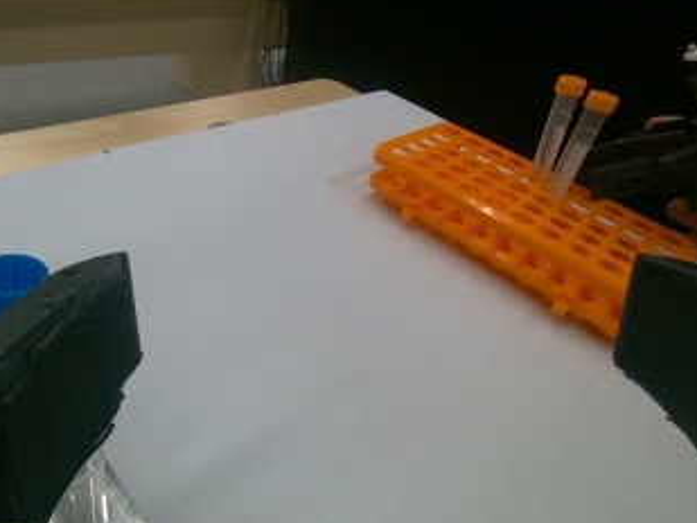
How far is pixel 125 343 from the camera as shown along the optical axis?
0.265 feet

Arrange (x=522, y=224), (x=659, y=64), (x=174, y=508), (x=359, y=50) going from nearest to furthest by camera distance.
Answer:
(x=174, y=508) < (x=522, y=224) < (x=659, y=64) < (x=359, y=50)

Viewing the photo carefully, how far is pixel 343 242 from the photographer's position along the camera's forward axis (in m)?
0.38

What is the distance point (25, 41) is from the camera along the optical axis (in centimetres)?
130.6

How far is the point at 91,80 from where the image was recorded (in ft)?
6.42

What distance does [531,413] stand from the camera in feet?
0.95

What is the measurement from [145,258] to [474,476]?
238 mm

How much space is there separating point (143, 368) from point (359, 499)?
0.422 feet

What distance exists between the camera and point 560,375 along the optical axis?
31.9 centimetres

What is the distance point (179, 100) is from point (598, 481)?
2.08 meters

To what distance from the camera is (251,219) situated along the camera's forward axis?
1.240ft

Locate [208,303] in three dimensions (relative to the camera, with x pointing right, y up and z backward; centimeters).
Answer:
(-8.7, -2.6, -30.0)

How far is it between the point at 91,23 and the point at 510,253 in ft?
4.98

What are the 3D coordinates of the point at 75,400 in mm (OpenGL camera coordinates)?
(-39, -20, -68)

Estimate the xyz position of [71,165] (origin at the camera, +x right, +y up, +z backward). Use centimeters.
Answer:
(-22.4, 7.8, -38.3)

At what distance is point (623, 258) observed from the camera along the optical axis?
36.0 centimetres

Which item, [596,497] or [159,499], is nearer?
[159,499]

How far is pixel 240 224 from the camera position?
14.57 inches

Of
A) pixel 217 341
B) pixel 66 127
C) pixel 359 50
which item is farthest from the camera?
pixel 359 50

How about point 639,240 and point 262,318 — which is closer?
point 262,318

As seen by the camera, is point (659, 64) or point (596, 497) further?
point (659, 64)

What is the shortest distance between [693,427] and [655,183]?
347mm

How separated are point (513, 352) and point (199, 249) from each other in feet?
0.73
